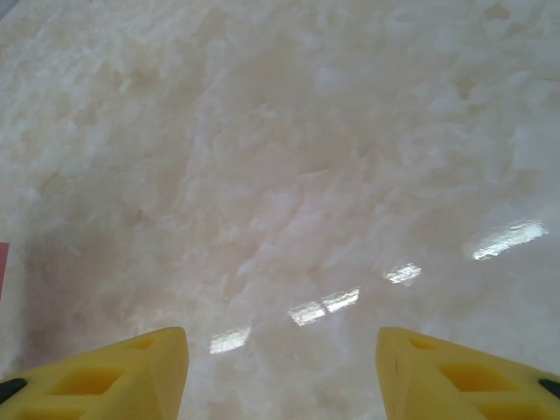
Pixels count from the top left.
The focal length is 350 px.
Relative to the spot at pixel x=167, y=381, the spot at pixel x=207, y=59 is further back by 20.7 centimeters.
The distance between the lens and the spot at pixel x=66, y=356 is 30.9 centimeters.
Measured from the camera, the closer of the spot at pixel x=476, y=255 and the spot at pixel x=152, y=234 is the spot at pixel x=476, y=255.
